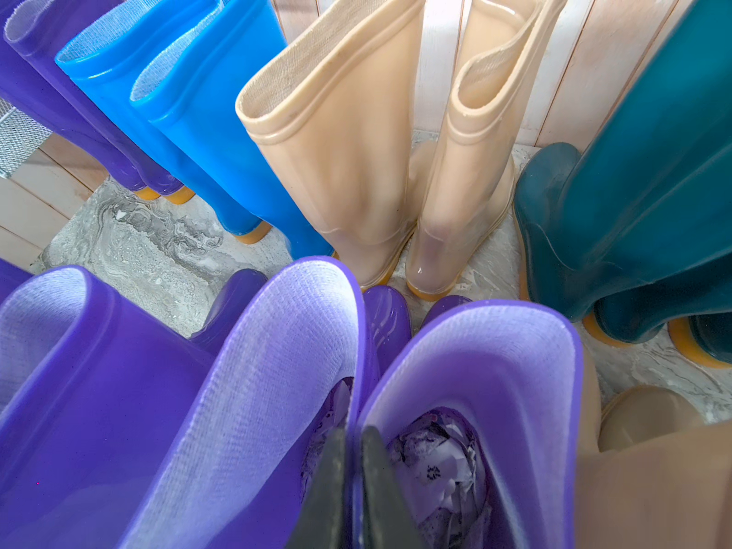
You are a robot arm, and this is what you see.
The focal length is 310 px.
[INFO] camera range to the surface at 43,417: 11 cm
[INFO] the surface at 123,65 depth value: 23 cm
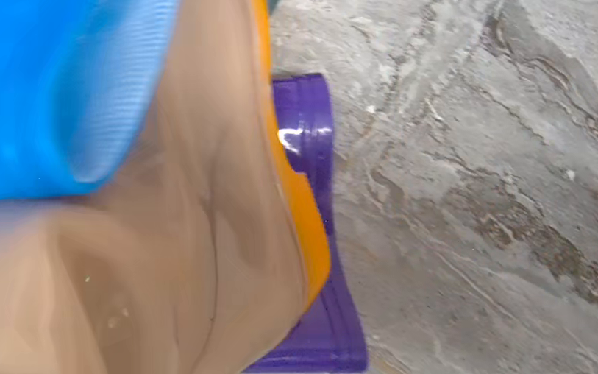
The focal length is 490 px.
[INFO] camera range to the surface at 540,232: 41 cm
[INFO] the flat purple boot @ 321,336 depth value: 31 cm
